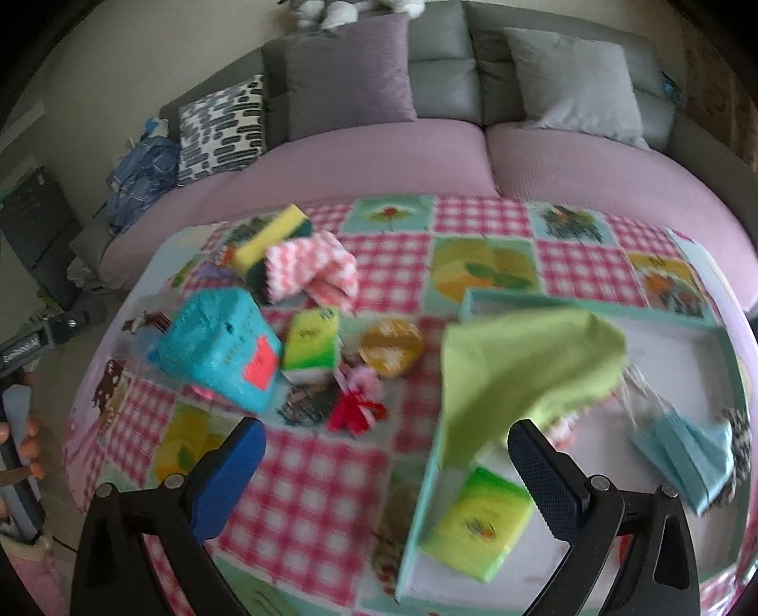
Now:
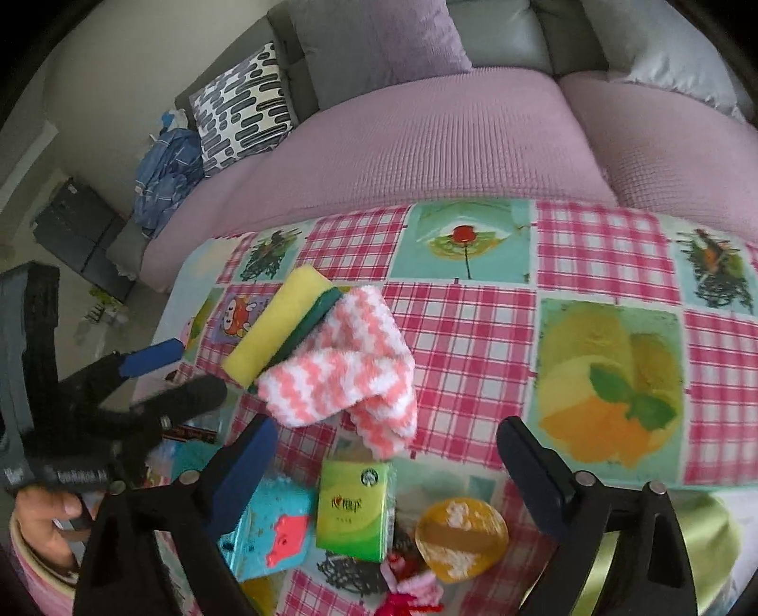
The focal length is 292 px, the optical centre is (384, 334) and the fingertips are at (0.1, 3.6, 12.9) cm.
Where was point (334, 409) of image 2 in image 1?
[308, 274]
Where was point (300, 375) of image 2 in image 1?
[292, 248]
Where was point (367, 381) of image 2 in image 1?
[331, 251]
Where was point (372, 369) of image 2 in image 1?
[334, 247]
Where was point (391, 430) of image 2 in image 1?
[340, 291]
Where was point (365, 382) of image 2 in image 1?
[330, 251]
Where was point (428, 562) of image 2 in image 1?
[369, 362]
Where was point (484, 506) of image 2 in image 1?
[404, 322]
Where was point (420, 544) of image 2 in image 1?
[362, 351]
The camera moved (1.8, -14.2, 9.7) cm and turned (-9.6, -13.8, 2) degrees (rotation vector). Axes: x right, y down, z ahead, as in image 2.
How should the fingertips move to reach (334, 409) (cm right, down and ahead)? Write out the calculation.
Match in image 1: (308, 274)
Lens distortion: small
Without the rotation = (308, 274) rotated by (9.6, 13.8, -2) degrees = (375, 225)
Shift in y = 225 - 409 = -184 px
Pixels from centre = 225 - 334 = -109 px
Depth = (focal length × move down - pixels from centre × move ahead) / shift = (292 × (-14.2) - (-109) × 9.7) / (-184) = (-4146.4 - (-1057.3)) / (-184) = -3089.1 / (-184) = 16.8 cm
Right of the camera ≈ -3.0 cm
Down from the camera ≈ 4.5 cm
Offset = (right, down, depth) - fingertips = (-3.0, 4.5, 16.8) - (0.1, 3.6, 12.9) = (-3.1, 0.9, 3.9) cm
Between the fingers? no
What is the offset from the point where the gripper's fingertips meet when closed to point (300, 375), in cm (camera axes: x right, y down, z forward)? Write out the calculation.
Match in image 1: (292, 248)
Lens distortion: small
Without the rotation = (292, 248) rotated by (9.6, 13.8, -2) degrees = (358, 199)
Shift in y = 199 - 375 = -176 px
Pixels from centre = 199 - 334 = -135 px
Depth = (focal length × move down - pixels from centre × move ahead) / shift = (292 × (-14.2) - (-135) × 9.7) / (-176) = (-4146.4 - (-1309.5)) / (-176) = -2836.9 / (-176) = 16.1 cm
Right of the camera ≈ -4.8 cm
Down from the camera ≈ 2.4 cm
Offset = (right, down, depth) - fingertips = (-4.8, 2.4, 16.1) - (0.1, 3.6, 12.9) = (-4.9, -1.2, 3.2) cm
Between the fingers? no
